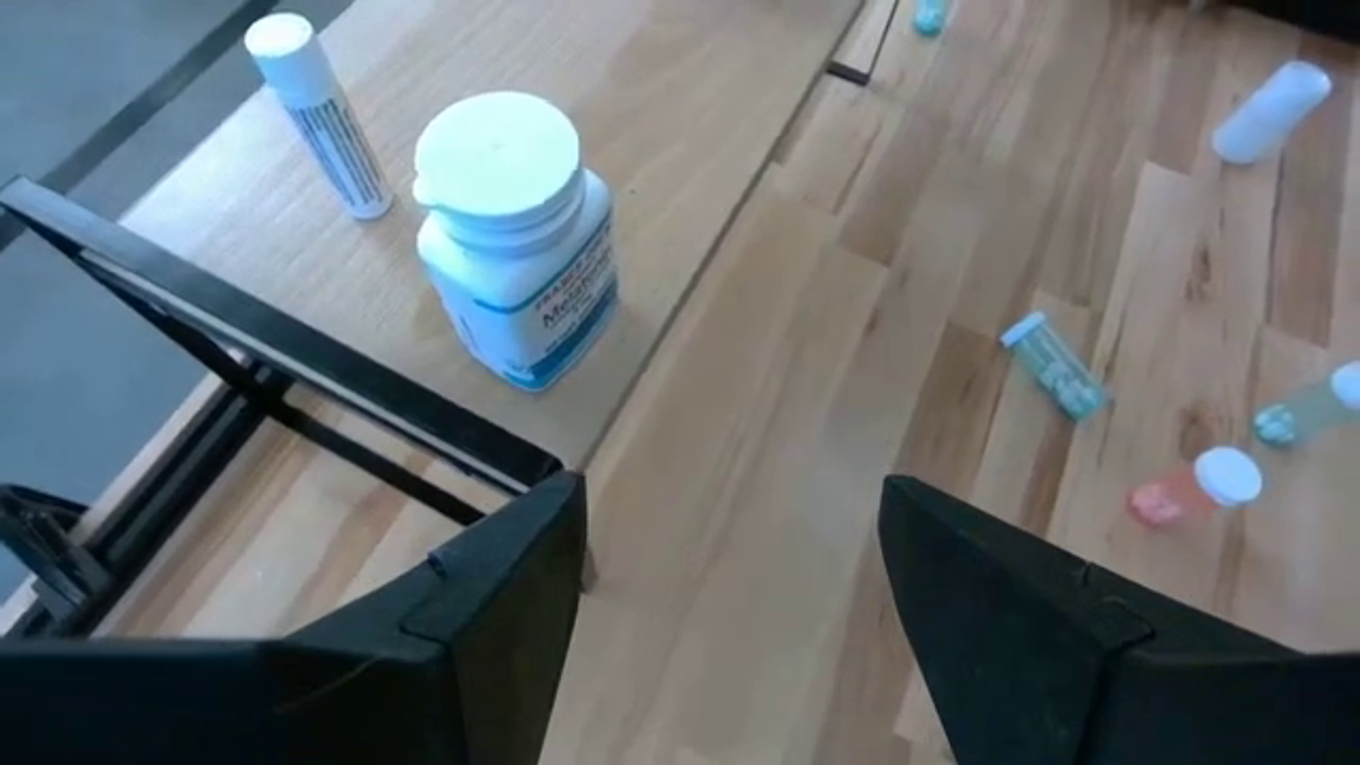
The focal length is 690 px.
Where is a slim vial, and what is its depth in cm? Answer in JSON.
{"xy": [290, 60], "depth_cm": 19.1}
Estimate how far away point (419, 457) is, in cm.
36.9
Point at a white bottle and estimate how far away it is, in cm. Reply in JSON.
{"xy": [513, 241], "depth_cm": 16.4}
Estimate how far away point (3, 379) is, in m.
1.24
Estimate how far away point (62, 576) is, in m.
0.30
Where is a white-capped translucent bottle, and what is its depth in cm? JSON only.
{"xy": [1031, 338], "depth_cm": 39.6}
